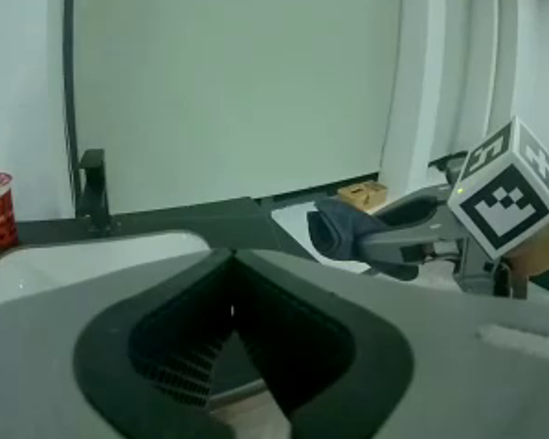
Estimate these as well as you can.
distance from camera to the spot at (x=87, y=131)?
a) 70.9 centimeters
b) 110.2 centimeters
a)

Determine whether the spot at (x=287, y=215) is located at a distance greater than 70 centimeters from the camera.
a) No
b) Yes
b)

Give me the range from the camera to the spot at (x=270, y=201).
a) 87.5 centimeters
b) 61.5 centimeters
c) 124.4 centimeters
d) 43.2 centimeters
c)

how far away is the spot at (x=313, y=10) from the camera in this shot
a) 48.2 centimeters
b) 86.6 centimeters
b)

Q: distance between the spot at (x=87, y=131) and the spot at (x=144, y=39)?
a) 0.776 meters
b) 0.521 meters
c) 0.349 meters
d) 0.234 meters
c)

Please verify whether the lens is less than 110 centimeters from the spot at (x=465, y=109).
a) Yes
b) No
b)

